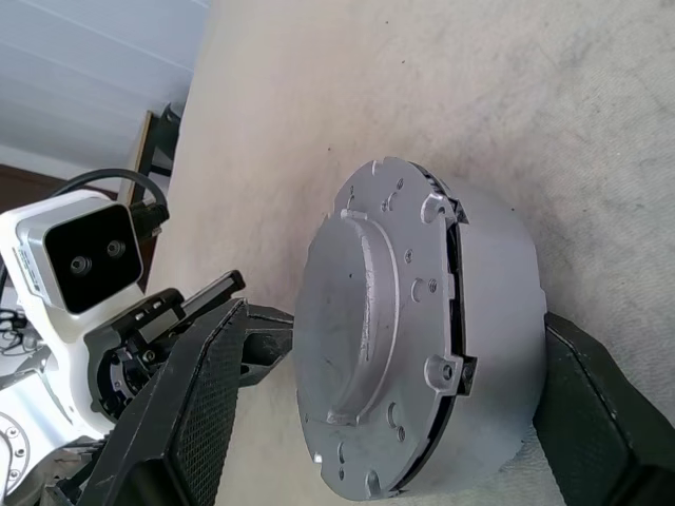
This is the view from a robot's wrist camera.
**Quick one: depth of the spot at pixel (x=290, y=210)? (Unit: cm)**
The camera is separated from the spot at pixel (x=290, y=210) by 24.3 centimetres.

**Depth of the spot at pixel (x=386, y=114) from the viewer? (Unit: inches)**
From where the picture was taken, the spot at pixel (x=386, y=114) is about 7.0 inches away.

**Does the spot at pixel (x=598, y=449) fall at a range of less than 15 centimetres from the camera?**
yes

